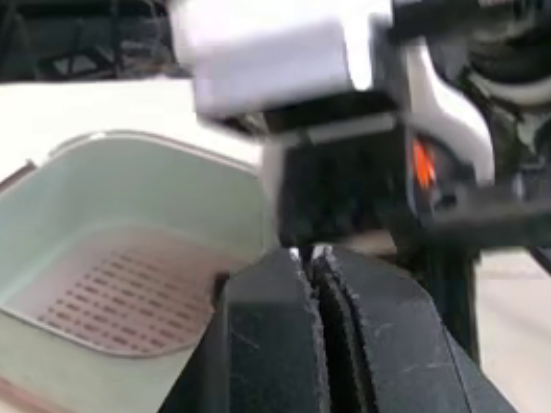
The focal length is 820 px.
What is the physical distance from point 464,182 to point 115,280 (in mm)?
260

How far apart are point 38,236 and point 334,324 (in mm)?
381

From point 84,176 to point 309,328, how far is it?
15.61 inches

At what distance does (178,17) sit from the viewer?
0.18 metres

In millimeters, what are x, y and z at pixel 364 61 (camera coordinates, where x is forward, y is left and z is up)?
(176, -19, 31)

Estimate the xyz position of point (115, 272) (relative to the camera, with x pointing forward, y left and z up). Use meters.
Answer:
(0.436, 0.085, -0.035)

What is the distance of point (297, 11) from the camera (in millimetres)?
174

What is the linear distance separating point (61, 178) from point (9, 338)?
114 millimetres

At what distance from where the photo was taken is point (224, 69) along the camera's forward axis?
0.579 feet

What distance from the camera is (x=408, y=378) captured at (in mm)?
69

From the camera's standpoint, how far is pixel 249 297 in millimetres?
75

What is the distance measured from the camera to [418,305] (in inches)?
3.09

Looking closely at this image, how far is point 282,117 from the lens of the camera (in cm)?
18.9

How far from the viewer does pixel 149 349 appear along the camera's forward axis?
1.303 feet

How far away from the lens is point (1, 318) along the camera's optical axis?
344 millimetres

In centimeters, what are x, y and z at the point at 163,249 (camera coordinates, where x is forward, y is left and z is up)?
(45.4, 6.2, -2.4)
